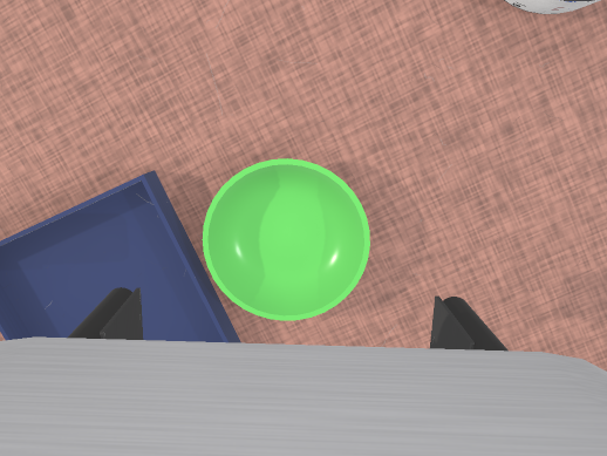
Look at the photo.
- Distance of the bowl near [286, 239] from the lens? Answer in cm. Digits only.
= 26.7
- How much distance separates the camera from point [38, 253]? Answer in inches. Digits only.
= 10.6
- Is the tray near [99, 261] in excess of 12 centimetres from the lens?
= Yep
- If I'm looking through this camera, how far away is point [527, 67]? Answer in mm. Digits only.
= 249
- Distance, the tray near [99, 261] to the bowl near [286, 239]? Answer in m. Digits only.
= 0.111
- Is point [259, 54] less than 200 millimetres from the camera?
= Nope
